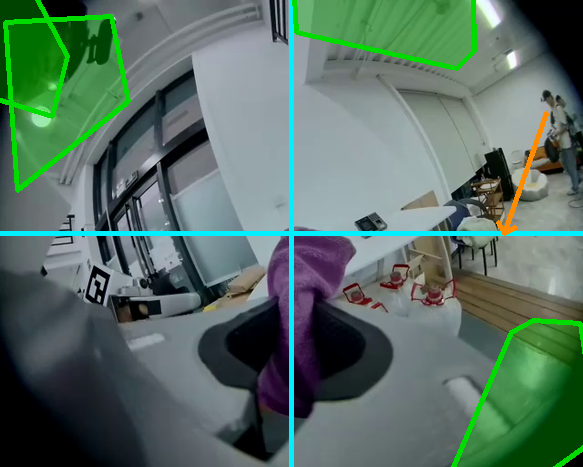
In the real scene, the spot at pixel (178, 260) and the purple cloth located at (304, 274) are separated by 2026 mm, point to point.
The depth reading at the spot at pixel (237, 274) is 1510 mm.
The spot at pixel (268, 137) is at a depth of 1144 mm.
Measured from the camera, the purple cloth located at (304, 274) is 102 mm away.
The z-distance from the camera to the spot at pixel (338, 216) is 1192 mm.
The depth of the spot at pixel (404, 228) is 600 mm.
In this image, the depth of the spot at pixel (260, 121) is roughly 1132 mm.
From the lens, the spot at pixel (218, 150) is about 1128 mm away.
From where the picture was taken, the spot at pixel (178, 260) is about 1446 mm away.
